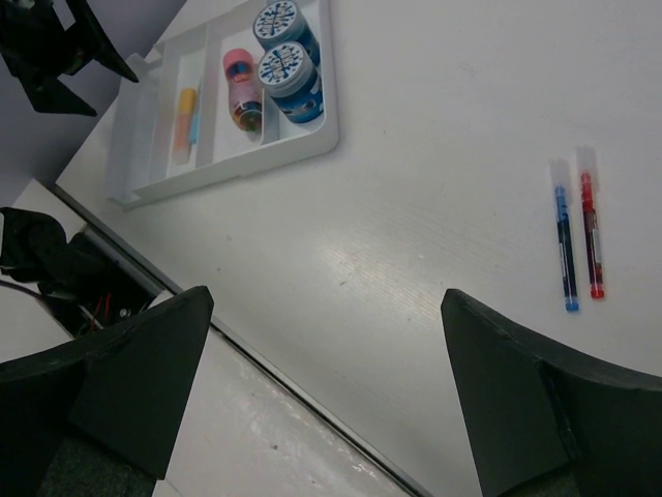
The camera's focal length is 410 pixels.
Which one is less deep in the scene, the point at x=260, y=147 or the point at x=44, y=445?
the point at x=44, y=445

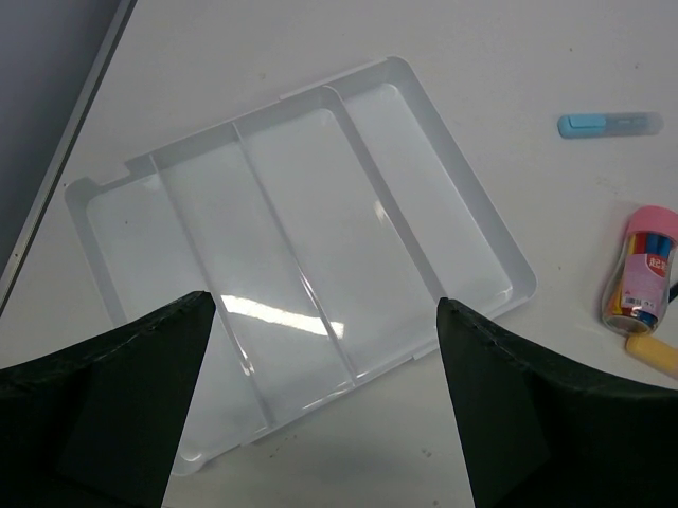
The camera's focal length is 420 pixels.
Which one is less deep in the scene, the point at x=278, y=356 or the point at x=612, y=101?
the point at x=278, y=356

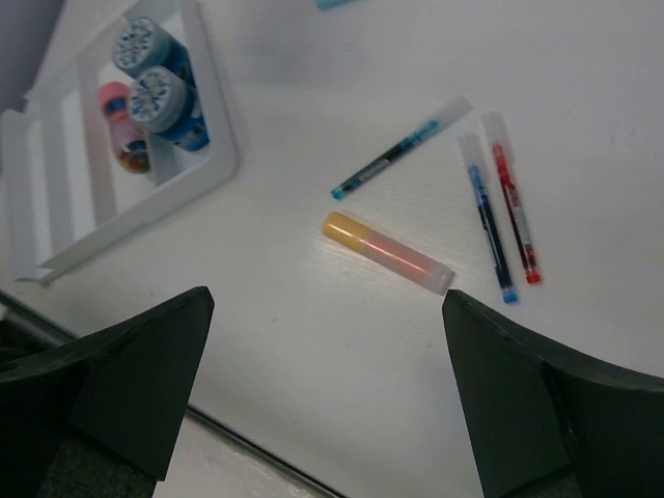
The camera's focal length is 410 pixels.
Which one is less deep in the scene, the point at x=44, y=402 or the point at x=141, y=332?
the point at x=44, y=402

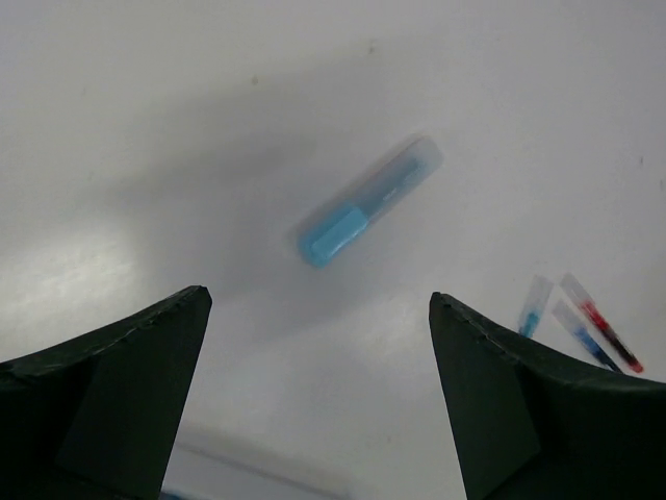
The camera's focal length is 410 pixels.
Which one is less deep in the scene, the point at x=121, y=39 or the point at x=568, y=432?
the point at x=568, y=432

